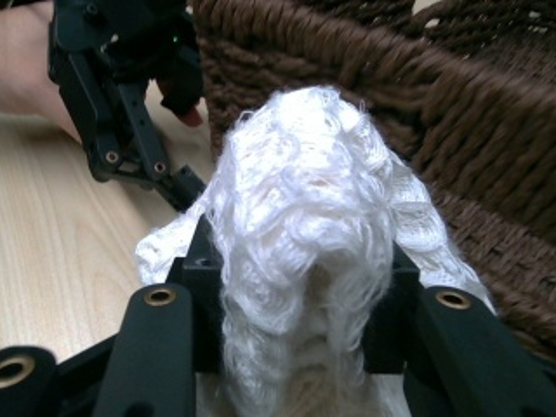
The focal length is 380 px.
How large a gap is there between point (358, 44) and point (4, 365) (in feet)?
0.31

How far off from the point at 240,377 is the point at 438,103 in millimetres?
72

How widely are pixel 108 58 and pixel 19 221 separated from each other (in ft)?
0.36

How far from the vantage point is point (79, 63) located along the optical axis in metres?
0.16

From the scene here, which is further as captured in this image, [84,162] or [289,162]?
[84,162]

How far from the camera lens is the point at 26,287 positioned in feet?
0.58

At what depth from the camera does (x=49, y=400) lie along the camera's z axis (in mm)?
51

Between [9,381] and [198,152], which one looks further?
[198,152]

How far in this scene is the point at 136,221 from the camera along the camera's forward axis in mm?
211

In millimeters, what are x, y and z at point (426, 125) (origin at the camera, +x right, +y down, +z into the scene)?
(35, -19, 92)

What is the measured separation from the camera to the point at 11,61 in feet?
0.64

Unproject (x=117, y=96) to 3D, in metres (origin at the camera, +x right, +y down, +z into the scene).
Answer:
(-0.077, -0.054, 0.174)

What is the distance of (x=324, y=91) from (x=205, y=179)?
162 mm

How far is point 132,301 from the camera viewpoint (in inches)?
2.59

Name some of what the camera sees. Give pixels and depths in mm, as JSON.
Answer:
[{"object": "crumpled white knitted cloth", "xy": [311, 226], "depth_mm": 67}]

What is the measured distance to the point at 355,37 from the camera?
92 mm

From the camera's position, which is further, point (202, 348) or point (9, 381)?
point (202, 348)

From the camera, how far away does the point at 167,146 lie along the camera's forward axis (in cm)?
26.0
